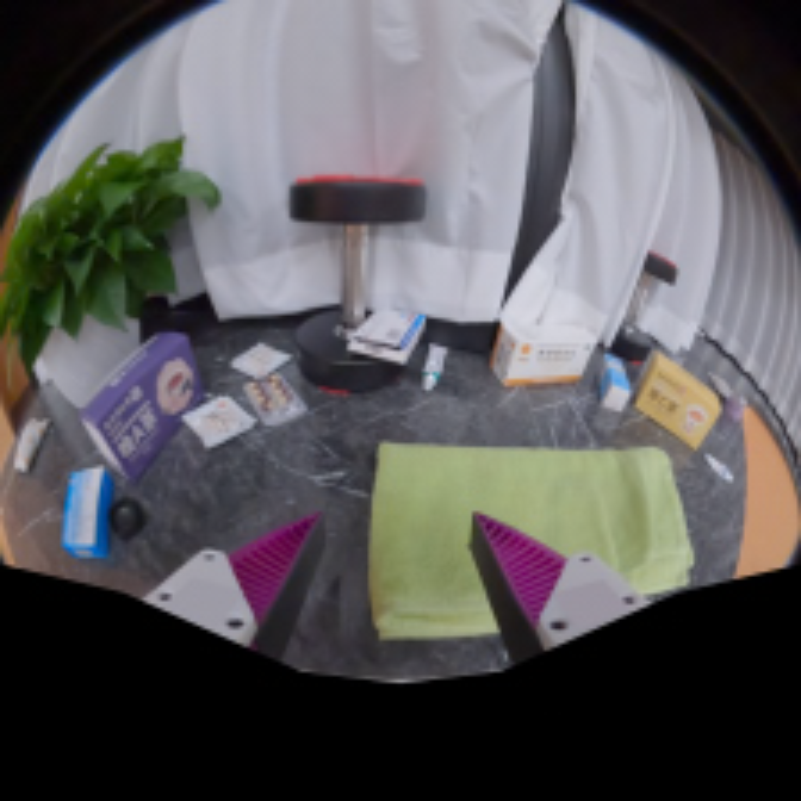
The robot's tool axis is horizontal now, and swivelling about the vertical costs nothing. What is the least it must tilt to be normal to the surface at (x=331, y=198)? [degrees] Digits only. 1
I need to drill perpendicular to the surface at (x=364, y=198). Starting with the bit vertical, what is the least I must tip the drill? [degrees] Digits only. 89
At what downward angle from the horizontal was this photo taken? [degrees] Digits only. 40
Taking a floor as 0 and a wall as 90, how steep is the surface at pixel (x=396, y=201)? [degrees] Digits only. 86
